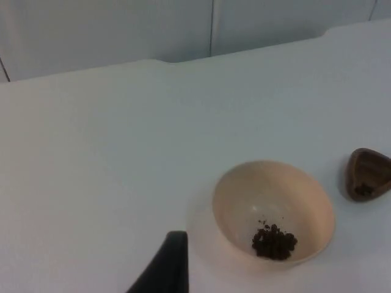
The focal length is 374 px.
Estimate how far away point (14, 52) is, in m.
0.653
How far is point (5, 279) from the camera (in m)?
0.442
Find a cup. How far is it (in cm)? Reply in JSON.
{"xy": [367, 182], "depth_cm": 54.7}
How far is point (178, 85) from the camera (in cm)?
69.9
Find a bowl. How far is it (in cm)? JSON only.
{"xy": [273, 212], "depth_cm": 51.1}
